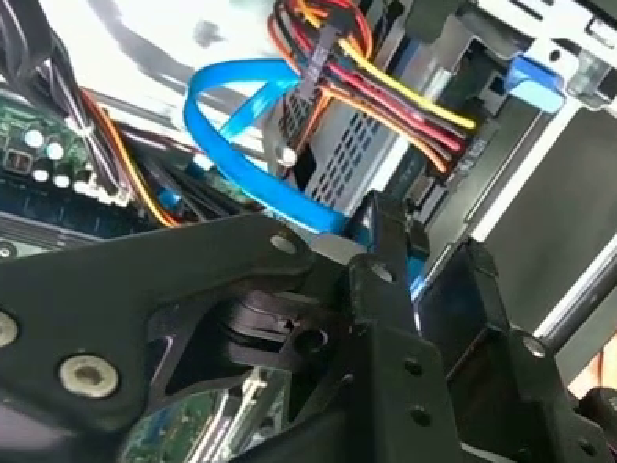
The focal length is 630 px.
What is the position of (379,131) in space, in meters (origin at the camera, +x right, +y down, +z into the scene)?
(0.023, -0.033, 0.207)

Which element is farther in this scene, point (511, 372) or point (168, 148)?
point (168, 148)

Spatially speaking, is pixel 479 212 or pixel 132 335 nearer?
pixel 132 335

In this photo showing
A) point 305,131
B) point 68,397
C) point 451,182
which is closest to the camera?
point 68,397

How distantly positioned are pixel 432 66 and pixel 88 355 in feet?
0.468

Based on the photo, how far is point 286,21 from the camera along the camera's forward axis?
0.180 metres

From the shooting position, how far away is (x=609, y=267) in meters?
0.204

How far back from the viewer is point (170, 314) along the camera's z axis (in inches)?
3.39

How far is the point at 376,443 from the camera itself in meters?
0.071

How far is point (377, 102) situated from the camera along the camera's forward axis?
0.575 feet

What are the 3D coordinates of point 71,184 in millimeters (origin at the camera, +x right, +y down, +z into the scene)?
(-114, -22, 319)

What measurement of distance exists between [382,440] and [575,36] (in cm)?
12.7

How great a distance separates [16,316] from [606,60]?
15.4 centimetres

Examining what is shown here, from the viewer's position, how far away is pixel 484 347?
11.7 cm

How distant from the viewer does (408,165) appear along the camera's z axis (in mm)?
193

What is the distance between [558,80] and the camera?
0.575ft

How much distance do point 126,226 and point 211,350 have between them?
23.1 centimetres

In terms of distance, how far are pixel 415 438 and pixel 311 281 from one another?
0.043 m

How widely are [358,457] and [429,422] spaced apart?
0.035 feet

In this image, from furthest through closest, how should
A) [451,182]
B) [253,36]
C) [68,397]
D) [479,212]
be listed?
[253,36], [479,212], [451,182], [68,397]

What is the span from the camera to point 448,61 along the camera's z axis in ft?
0.594

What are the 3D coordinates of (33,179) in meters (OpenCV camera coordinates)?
(-0.129, -0.024, 0.313)

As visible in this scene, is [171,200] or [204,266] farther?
[171,200]
